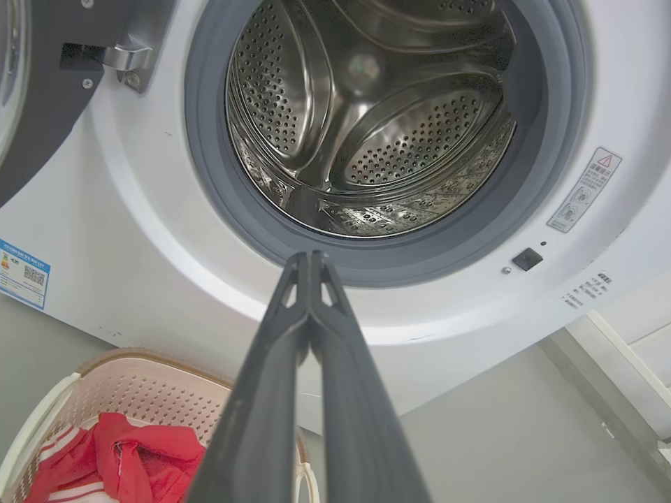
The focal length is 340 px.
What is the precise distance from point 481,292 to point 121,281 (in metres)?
0.428

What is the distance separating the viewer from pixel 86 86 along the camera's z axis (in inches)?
9.16

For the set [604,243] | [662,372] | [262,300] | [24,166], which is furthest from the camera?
[662,372]

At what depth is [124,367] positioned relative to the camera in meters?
0.397

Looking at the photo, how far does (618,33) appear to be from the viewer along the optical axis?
245mm

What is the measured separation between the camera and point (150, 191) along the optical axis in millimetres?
350

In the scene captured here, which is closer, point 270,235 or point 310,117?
point 270,235

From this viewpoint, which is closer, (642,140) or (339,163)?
(642,140)

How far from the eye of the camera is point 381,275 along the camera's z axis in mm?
398

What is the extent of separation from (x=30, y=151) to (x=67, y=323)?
1.125 ft

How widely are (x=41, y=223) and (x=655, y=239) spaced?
24.81 inches

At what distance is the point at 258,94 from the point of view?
0.653 metres

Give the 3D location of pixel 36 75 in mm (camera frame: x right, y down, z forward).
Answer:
(-188, -111, 198)

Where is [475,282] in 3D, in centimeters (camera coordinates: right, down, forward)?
(15.7, 3.5, 39.7)

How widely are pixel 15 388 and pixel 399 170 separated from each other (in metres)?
0.719

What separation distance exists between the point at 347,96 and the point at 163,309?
0.487 metres

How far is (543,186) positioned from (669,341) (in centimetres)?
205.0

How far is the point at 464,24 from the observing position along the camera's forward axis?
555 mm

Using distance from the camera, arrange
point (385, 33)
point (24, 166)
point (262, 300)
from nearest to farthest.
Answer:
point (24, 166) < point (262, 300) < point (385, 33)

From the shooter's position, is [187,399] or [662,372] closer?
[187,399]

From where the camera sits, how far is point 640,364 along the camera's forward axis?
1.757 meters

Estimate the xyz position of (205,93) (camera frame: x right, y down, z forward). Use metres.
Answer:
(-0.113, -0.138, 0.290)

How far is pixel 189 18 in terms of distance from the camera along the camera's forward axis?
10.08 inches
